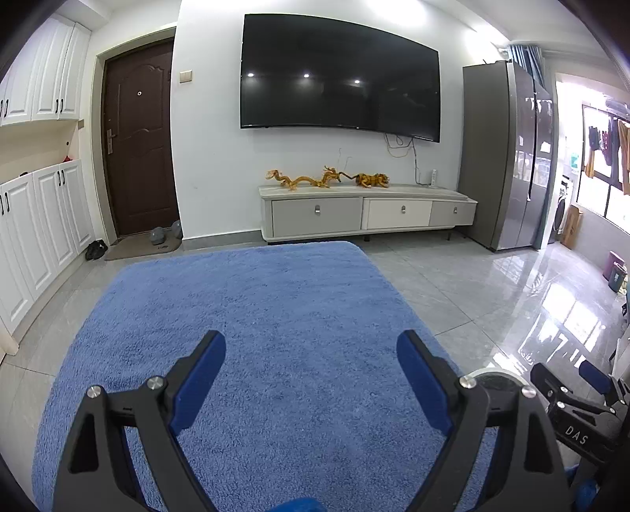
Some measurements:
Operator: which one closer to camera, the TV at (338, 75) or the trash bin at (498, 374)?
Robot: The trash bin.
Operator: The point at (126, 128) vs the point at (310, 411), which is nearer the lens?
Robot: The point at (310, 411).
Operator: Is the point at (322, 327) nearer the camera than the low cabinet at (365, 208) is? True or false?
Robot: True.
